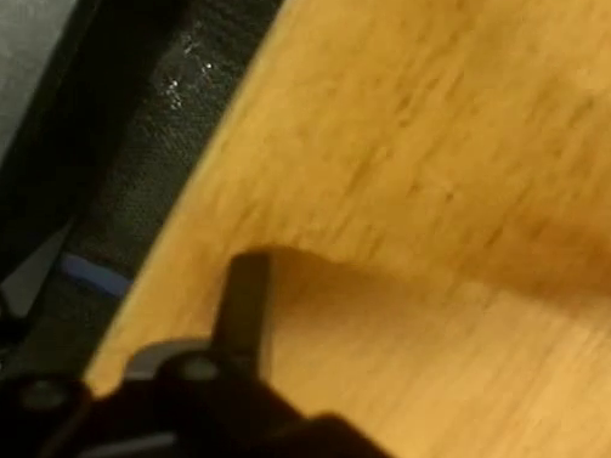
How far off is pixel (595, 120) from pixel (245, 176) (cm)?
6.1cm
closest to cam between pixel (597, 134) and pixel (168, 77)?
pixel (597, 134)
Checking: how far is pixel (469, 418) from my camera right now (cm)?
17.0cm
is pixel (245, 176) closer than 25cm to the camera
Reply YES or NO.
YES
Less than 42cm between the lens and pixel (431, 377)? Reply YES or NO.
YES
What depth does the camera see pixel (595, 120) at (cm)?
15.3cm
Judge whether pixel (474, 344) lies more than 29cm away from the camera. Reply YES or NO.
NO
